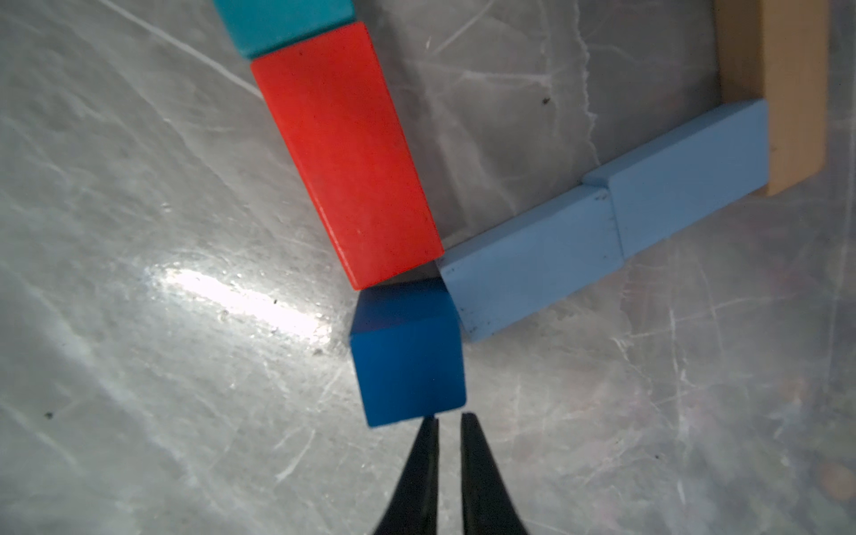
If the tan block near x=788, y=92 were pulled directly toward the red block near x=347, y=153, would it move to the left or right in the image?
Answer:
left
In the camera's view, should the gripper head left or right to get from the teal block near x=282, y=22 to the tan block near x=788, y=92?
Answer:
right
Which way should the teal block near x=282, y=22 slide to get closer to the centre of the photo, left or right?
Answer:
right
